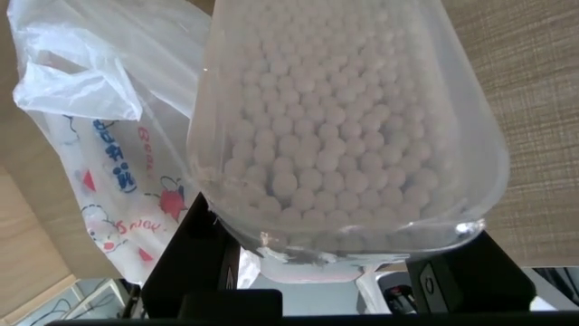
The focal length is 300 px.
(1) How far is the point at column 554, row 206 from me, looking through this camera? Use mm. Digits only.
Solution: 188
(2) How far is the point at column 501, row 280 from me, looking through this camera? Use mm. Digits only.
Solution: 69
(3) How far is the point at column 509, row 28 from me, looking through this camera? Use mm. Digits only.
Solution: 166
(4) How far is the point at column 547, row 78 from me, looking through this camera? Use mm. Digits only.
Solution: 167
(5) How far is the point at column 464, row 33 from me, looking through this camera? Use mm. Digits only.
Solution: 176
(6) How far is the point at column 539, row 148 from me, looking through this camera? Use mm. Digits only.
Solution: 180
